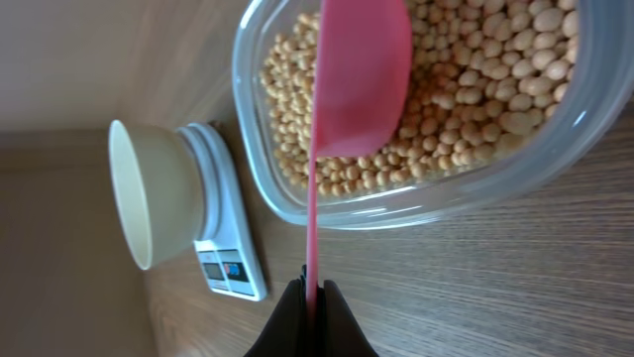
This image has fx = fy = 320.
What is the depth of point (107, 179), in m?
1.008
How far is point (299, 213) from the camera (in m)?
0.155
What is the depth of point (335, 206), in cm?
14.7
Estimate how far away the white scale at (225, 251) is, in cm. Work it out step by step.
Real size: about 20.9 cm
Edge pixels: (193, 124), (237, 296)
Size in pixels = sqrt((237 - 193)^2 + (296 - 124)^2) = 178 px
Depth = focal length * real size / size in pixels = 320 * 20.9 / 178 = 37.6 cm
